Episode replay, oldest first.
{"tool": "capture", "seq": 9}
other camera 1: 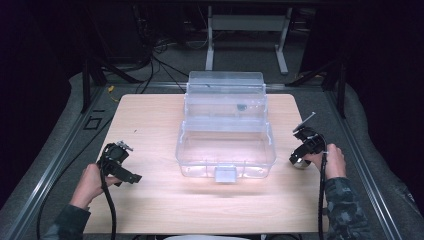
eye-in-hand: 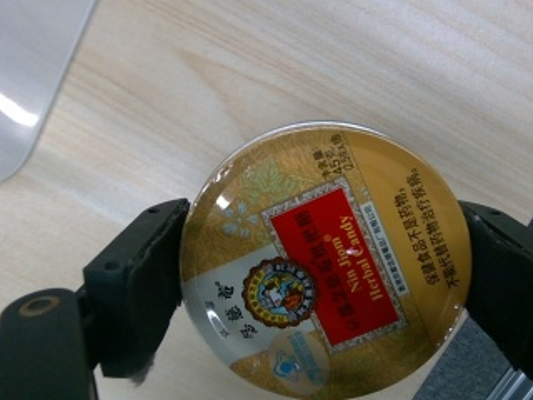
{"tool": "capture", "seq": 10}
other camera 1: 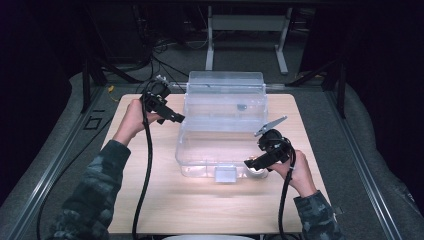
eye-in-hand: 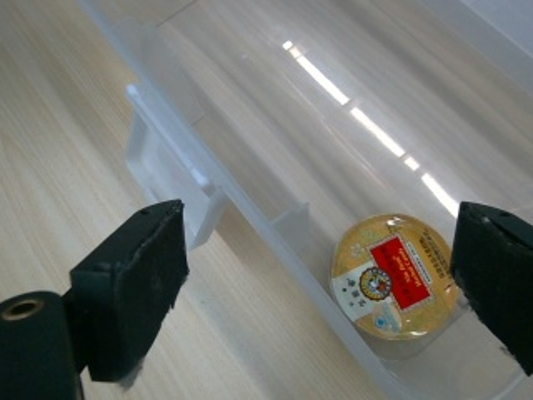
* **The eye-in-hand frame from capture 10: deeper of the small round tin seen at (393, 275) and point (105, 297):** small round tin seen at (393, 275)
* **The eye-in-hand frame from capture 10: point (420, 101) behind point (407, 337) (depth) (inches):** 2.7
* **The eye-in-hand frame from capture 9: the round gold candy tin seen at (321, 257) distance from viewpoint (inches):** 2.9
